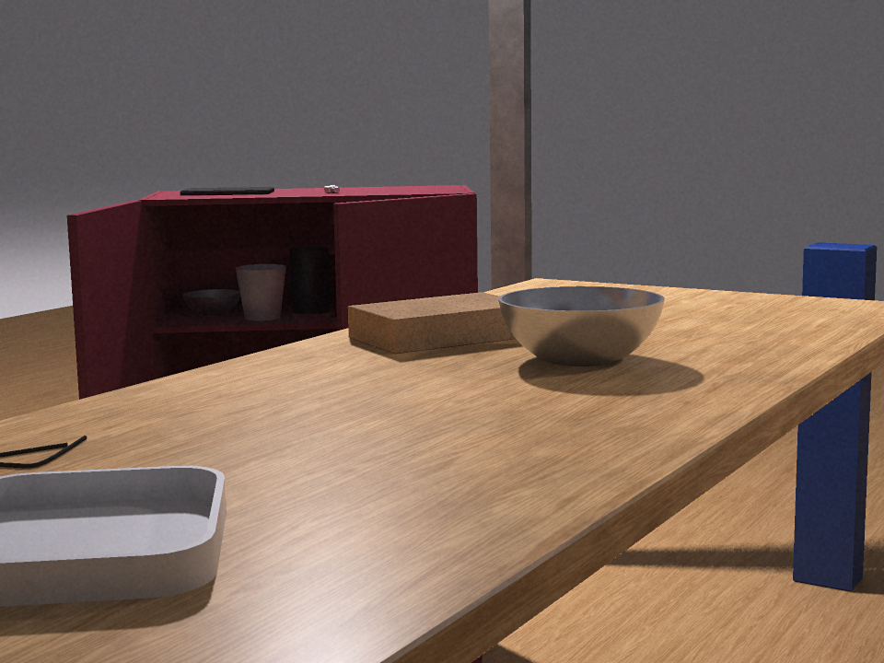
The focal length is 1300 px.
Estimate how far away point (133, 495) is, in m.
0.78
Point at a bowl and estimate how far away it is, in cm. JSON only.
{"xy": [581, 329], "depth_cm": 111.5}
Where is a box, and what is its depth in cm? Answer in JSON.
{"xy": [429, 322], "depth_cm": 124.2}
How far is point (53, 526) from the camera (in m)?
0.73
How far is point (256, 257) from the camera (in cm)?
236.0
